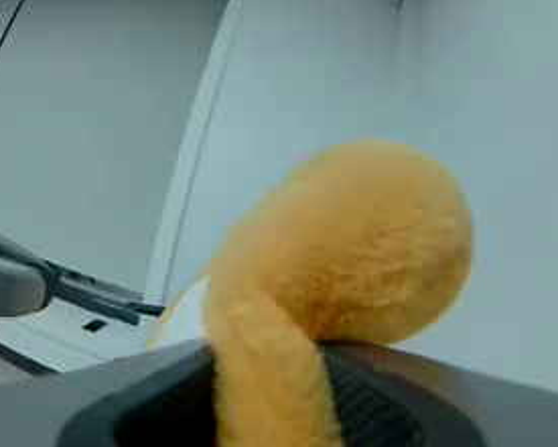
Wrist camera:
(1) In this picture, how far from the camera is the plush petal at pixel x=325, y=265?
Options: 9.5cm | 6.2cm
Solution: 9.5cm
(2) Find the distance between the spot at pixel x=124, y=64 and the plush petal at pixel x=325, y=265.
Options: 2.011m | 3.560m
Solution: 2.011m
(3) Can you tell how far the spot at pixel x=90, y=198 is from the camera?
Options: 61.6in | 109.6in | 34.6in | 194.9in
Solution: 61.6in
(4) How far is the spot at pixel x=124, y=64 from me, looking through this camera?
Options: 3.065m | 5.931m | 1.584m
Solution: 1.584m
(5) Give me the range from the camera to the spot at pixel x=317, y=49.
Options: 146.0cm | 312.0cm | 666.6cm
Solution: 146.0cm
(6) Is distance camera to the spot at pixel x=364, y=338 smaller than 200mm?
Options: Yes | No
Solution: Yes
